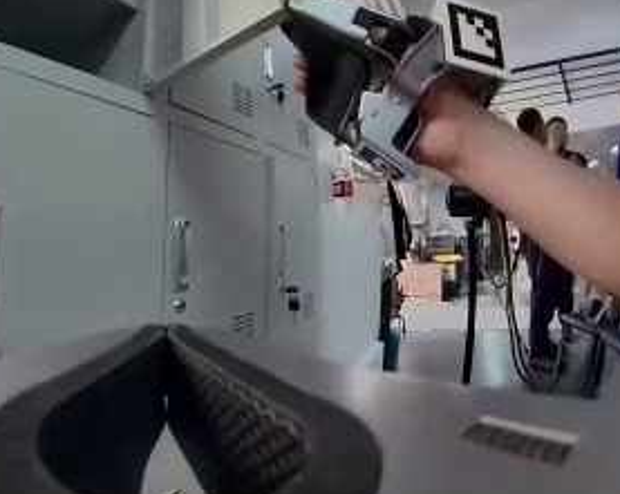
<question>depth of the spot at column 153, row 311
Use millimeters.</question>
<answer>about 439 mm</answer>
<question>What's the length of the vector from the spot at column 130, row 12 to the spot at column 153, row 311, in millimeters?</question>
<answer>about 504 mm</answer>
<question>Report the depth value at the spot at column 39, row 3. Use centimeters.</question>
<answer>about 32.8 cm</answer>
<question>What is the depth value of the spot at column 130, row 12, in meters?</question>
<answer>about 0.429 m</answer>
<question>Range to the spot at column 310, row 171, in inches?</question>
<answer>about 36.8 in</answer>
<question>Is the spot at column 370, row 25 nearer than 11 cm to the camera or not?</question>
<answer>no</answer>
